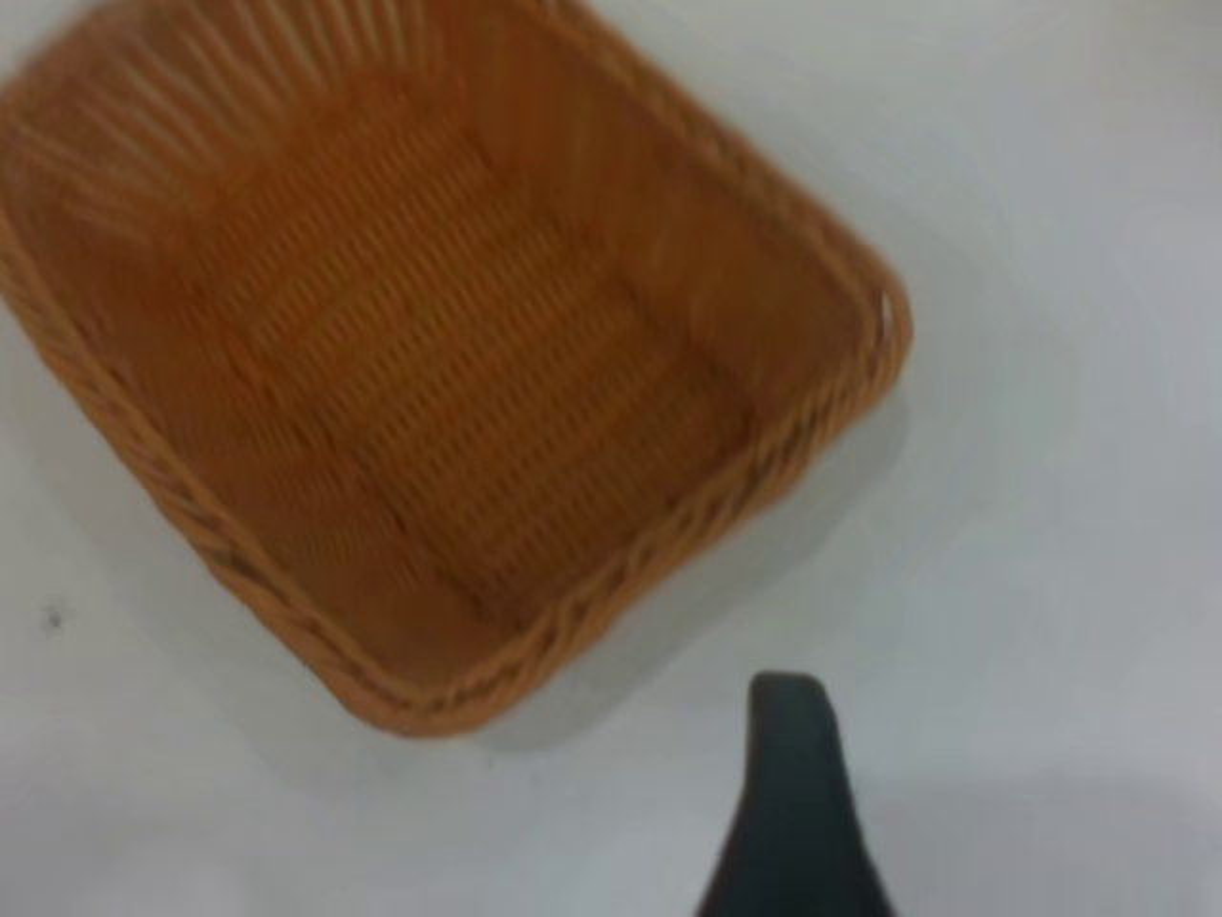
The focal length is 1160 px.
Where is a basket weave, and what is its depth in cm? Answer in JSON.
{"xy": [434, 314], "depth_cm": 43.5}
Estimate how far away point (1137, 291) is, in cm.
42.0
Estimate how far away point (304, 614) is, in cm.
31.8
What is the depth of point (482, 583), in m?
0.396
